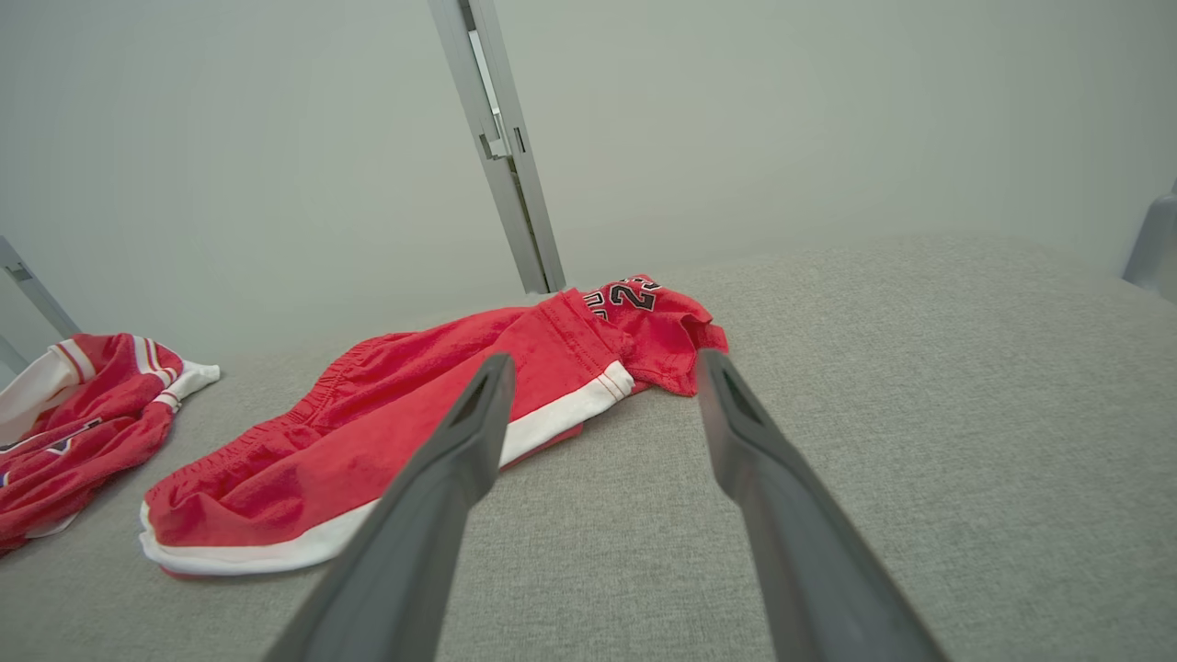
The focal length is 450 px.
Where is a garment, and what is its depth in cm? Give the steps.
Position in the image: (259, 511)
Edge pixels: (142, 542), (686, 296)
Span in the image = √((686 - 142)² + (542 - 296)²) = 597 px
Real span ≈ 34.3 cm
Distance from the camera = focal length · real span / span in the image = 450 · 34.3 / 597 = 25.9 cm
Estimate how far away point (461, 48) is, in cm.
62.2
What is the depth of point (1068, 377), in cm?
23.9
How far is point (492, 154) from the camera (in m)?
0.693
